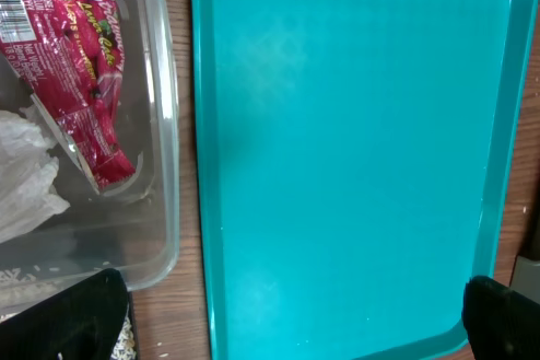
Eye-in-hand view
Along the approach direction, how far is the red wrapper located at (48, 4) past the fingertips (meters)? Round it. 0.15 meters
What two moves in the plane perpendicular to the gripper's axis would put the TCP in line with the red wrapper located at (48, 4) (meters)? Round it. 0.14 meters left, then 0.07 meters up
